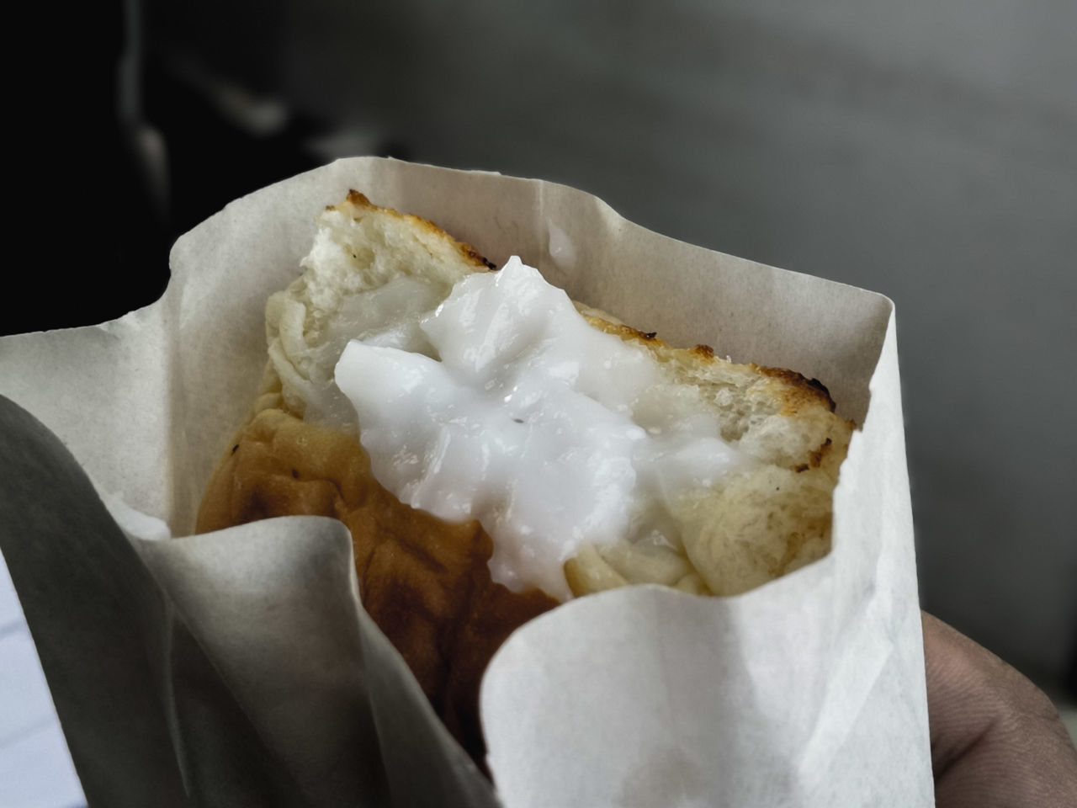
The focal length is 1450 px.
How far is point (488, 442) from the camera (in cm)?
19.8
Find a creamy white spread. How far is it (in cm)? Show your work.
Pixel: (527, 422)
Opposite edges: (333, 341), (708, 486)
Apparent size = √((708 - 333)² + (486 - 341)²) = 402 px
Actual size ≈ 5.6 cm
Distance from the camera = focal length · actual size / apparent size = 1450 · 5.6 / 402 = 20.2 cm
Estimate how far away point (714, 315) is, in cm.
22.0
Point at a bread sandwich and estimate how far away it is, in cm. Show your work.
Pixel: (515, 445)
Opposite edges: (262, 391), (827, 515)
Apparent size = √((827 - 262)² + (515 - 391)²) = 578 px
Actual size ≈ 8.2 cm
Distance from the camera = focal length · actual size / apparent size = 1450 · 8.2 / 578 = 20.6 cm
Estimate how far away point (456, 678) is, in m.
0.20
